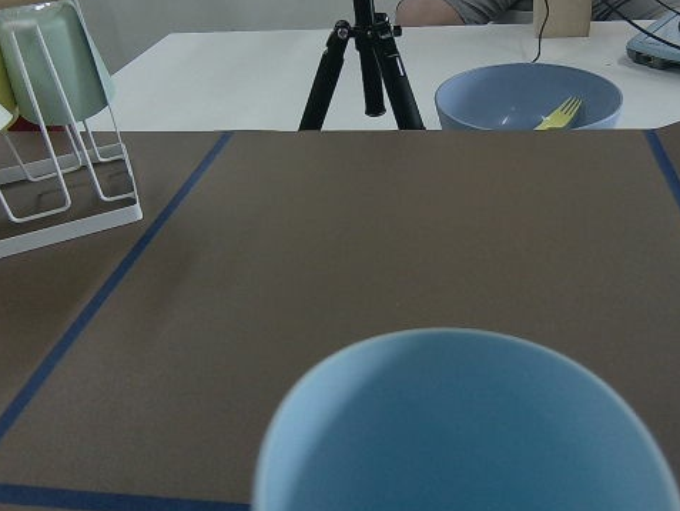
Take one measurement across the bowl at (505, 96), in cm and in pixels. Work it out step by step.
Actual span: about 19.6 cm
Opposite edges: (435, 96), (622, 96)
Span in pixels = 622 - 435 = 187 px
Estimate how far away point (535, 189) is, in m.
0.526
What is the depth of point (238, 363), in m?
0.381
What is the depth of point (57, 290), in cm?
45.0
